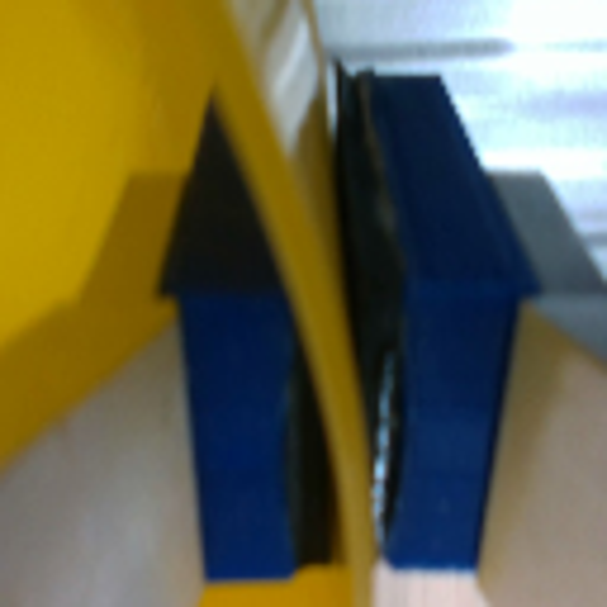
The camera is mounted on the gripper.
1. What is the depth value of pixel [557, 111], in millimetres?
Approximately 137 millimetres.
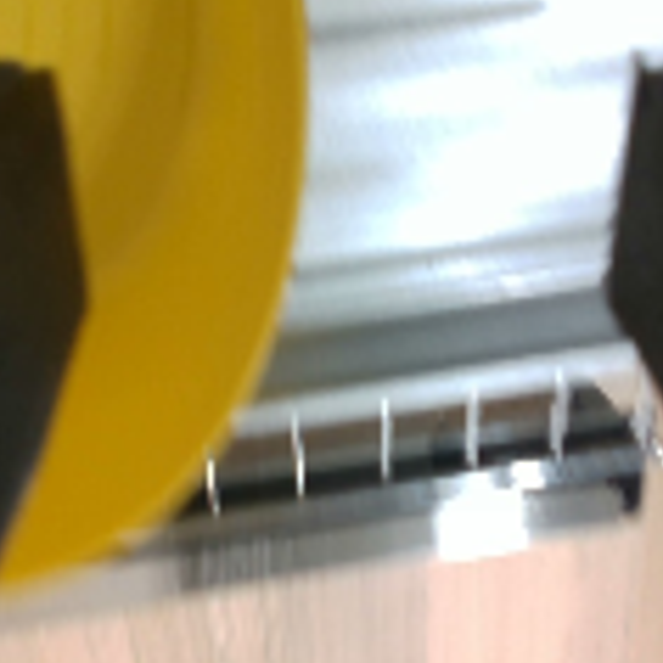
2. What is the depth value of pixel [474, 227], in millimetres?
Approximately 144 millimetres.
